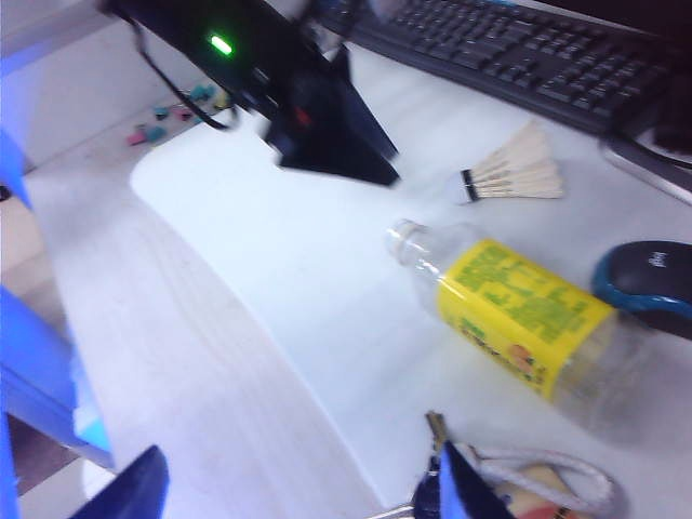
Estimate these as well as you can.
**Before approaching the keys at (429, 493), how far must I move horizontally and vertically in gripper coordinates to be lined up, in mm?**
right 48 and down 157

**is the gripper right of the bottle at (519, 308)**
No

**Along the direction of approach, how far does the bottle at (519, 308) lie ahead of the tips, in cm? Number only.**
15.6

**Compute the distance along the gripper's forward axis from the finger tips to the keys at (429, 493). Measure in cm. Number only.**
9.4

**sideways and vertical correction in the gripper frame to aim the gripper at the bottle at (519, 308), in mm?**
right 98 and down 84

